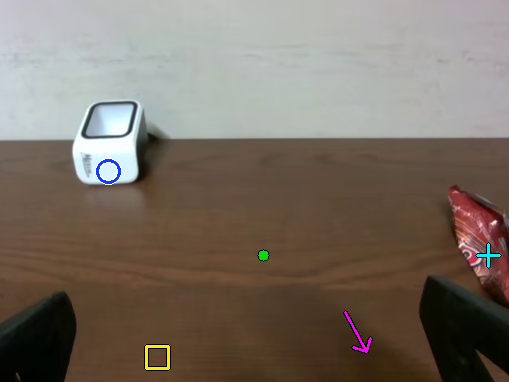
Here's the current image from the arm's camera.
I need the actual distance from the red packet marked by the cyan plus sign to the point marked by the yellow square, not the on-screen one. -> It comes to 0.314 metres.
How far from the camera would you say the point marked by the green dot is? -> It's 0.358 metres away.
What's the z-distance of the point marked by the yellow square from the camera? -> The point marked by the yellow square sits about 0.259 metres away.
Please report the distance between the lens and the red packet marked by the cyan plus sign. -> Somewhere near 0.337 metres.
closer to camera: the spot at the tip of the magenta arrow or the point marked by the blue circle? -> Should be the spot at the tip of the magenta arrow.
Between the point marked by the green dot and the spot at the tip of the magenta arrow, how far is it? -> 0.132 metres
